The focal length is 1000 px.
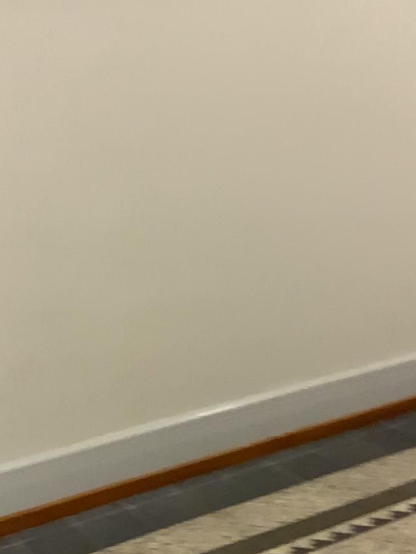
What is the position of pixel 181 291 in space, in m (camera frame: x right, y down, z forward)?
(-0.09, 0.05, 3.45)

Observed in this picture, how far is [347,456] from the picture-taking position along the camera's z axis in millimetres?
3619

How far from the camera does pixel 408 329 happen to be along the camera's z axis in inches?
163

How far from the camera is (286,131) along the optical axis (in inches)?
141

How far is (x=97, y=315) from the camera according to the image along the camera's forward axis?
327 cm

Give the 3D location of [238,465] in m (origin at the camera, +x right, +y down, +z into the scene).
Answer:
(0.11, 0.68, 3.57)

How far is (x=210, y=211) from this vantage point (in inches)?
136

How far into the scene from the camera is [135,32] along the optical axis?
10.4 feet

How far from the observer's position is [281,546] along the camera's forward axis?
3010 millimetres

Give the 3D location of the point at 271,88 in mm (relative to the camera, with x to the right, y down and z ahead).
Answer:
(218, -649, 3509)

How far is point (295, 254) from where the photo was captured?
3.72 metres

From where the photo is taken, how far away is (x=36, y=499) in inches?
126
